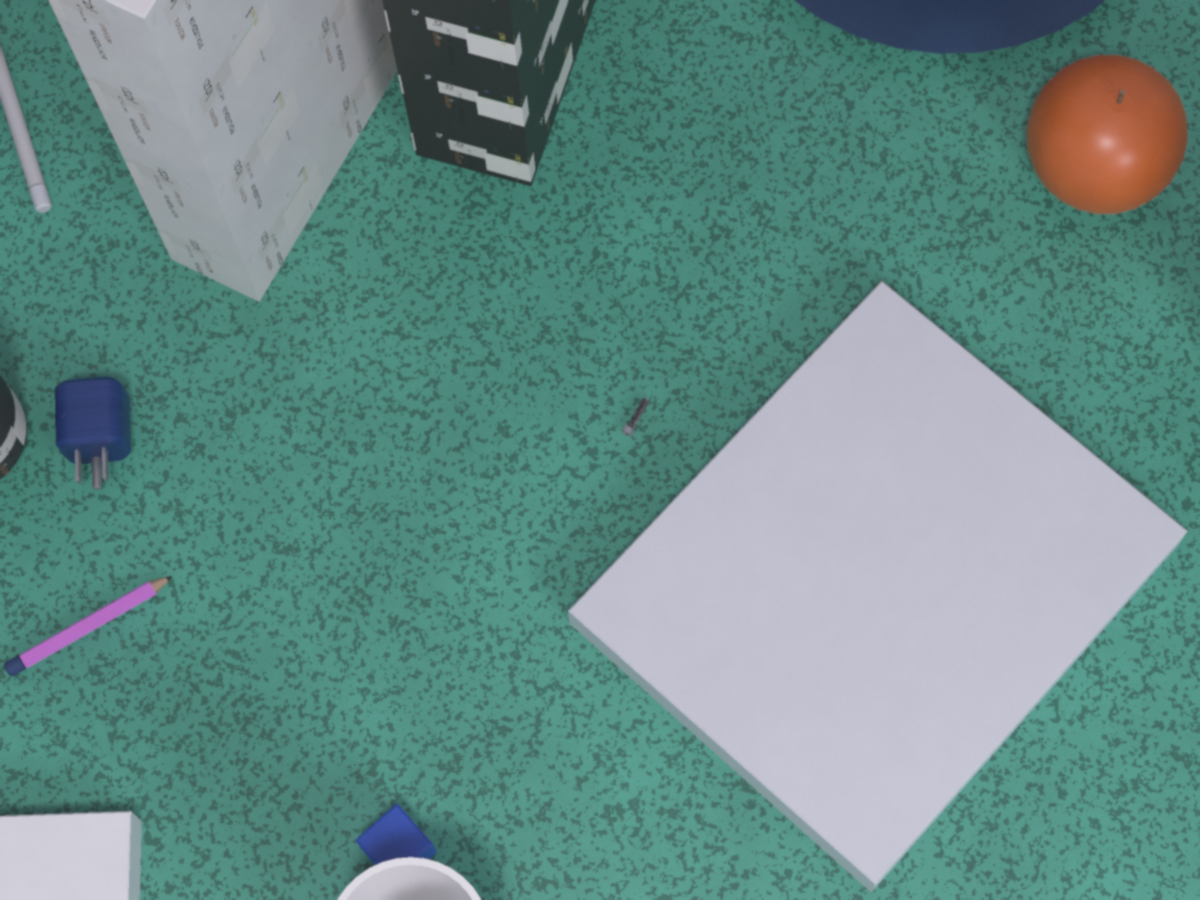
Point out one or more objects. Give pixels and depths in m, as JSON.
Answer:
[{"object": "plug", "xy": [92, 424], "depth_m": 1.190}, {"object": "pencil", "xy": [84, 626], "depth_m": 1.186}]

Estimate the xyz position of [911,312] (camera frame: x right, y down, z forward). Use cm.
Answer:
(14.8, -6.5, 120.7)

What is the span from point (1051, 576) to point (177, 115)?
0.444m

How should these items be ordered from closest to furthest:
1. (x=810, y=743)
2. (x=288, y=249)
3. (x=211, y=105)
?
(x=211, y=105) < (x=810, y=743) < (x=288, y=249)

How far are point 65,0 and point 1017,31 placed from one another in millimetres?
498

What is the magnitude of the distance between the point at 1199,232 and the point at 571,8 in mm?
326

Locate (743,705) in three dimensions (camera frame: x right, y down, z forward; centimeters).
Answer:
(6.5, 11.6, 114.8)

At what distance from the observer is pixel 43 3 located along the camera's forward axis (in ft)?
4.260

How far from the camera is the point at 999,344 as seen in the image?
122.7 centimetres

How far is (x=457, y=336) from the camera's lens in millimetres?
1235

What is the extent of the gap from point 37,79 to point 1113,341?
552 mm

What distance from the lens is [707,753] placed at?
1167mm

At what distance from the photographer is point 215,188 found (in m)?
1.118

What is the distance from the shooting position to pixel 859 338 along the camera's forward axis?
1203mm

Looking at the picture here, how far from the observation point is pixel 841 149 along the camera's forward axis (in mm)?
1262

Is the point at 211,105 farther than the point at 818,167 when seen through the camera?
No

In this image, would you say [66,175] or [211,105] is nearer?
[211,105]

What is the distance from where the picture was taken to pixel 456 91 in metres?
1.180
